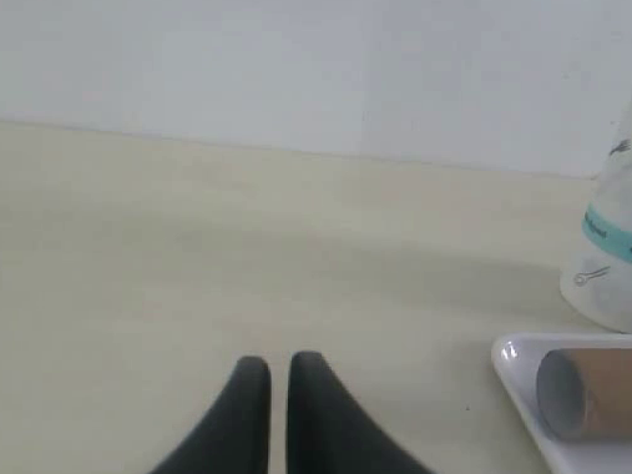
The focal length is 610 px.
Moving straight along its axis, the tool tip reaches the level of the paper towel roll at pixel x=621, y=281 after 29 cm.
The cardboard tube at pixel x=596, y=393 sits 25 cm from the gripper's fingertips.
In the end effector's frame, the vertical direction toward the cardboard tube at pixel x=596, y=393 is down.
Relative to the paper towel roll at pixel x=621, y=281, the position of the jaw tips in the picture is lower.
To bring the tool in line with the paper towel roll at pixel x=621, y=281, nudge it right.
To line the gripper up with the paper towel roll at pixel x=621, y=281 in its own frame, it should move 23 cm right and 9 cm down.
